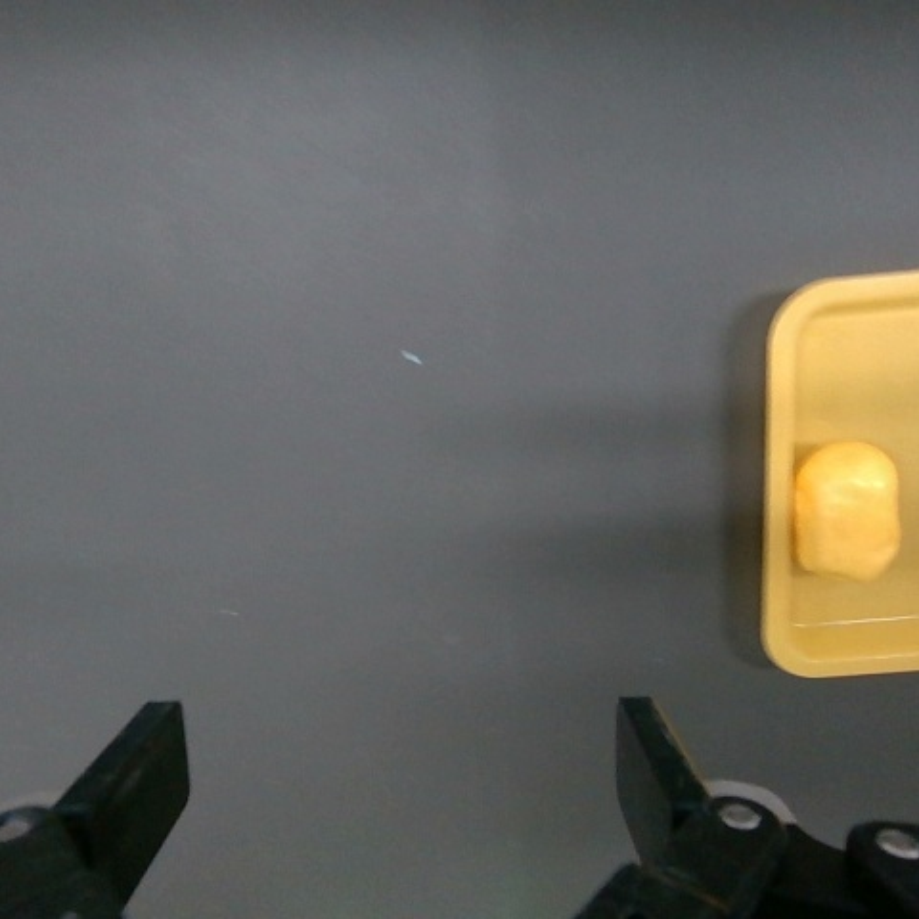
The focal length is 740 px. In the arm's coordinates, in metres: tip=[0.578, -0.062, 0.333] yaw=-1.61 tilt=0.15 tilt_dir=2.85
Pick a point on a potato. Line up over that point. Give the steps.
Potato: pixel (847, 508)
Spot straight below the gripper: (454, 442)
Gap right in the picture ~ 0.236 m
Gap up in the picture ~ -0.033 m
Picture right, in the arm's axes = (cos(yaw), sin(yaw)) = (cos(-1.61), sin(-1.61)) = (-0.039, -0.999)
Picture up, in the arm's axes = (-sin(yaw), cos(yaw)) = (0.999, -0.039)
Move = gap right * picture right + gap up * picture up = 0.236 * (-0.039, -0.999) + (-0.033) * (0.999, -0.039) = (-0.042, -0.234) m
Target = tip + move = (0.578, -0.062) + (-0.042, -0.234) = (0.536, -0.296) m
Distance to move = sqrt((-0.042)**2 + (-0.234)**2) = 0.238 m
Lined up before moving (within 0.02 m)? 0.238 >= 0.02, so no
